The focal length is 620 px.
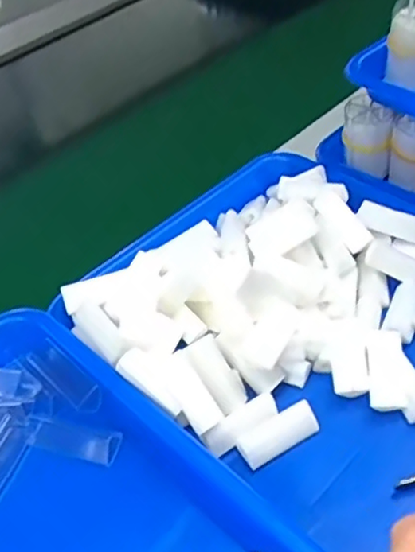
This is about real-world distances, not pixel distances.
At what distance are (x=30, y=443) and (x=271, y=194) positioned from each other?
0.823 ft

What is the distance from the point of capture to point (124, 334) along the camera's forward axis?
379 millimetres

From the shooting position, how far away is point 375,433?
1.163ft

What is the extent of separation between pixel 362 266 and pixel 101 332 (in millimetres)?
178

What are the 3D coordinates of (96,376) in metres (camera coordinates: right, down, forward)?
(-0.065, 0.059, 0.367)

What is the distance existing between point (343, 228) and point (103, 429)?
8.03 inches

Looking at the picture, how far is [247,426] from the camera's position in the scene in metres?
0.35

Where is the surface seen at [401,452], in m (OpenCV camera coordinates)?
(0.109, 0.100, 0.348)

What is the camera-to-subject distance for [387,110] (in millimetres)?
463

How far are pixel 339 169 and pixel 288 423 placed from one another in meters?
0.21

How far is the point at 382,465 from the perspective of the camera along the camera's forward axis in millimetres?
344

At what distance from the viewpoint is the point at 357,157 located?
49.8cm

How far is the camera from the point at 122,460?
1.155 ft

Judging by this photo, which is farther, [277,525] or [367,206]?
[367,206]

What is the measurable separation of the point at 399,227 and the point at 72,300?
0.741 ft

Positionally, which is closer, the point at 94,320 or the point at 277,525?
the point at 277,525

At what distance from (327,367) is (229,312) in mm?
70

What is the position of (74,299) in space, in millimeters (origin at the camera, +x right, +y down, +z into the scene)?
(-85, 15, 400)

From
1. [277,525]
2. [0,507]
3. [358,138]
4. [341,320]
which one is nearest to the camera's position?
[277,525]

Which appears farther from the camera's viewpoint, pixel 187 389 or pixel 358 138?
pixel 358 138

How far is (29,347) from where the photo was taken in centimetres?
39.7

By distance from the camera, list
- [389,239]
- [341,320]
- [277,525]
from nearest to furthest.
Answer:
[277,525] → [341,320] → [389,239]

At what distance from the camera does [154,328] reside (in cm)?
37.8
